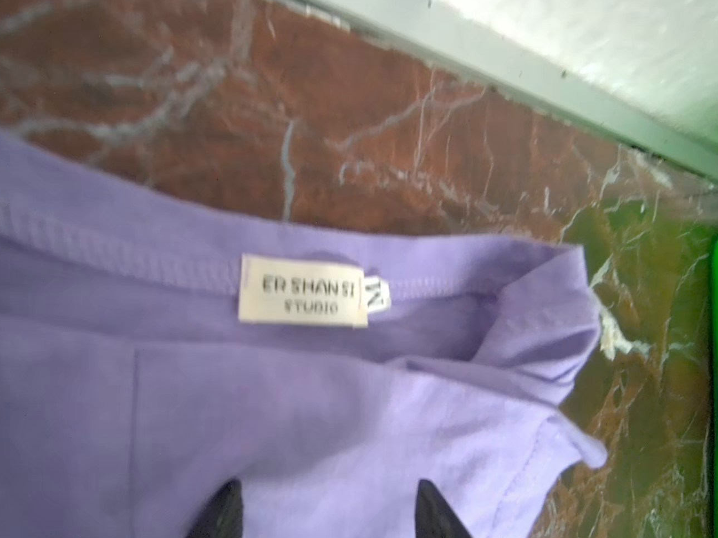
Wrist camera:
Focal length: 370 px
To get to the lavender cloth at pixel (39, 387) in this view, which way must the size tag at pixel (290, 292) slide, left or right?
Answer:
Left
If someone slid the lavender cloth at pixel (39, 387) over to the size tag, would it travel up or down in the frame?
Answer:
Up
